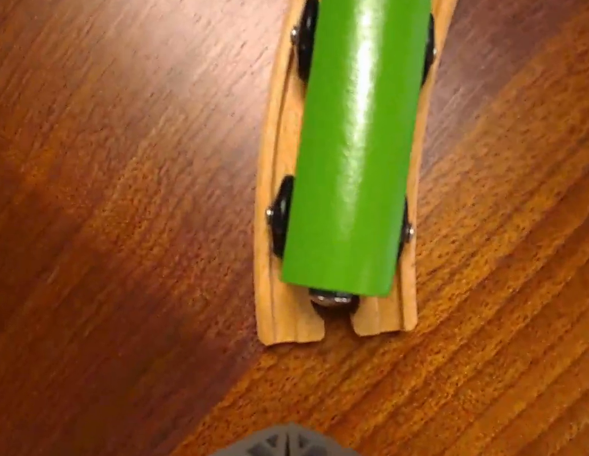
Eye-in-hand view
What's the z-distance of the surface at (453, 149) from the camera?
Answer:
About 5.9 in from the camera.
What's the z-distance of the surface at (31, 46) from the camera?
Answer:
About 5.9 in from the camera.
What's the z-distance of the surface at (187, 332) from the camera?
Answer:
About 5.8 in from the camera.
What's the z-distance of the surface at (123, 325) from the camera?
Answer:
About 5.8 in from the camera.
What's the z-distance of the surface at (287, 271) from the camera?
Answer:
About 4.4 in from the camera.
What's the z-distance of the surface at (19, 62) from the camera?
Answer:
About 5.9 in from the camera.
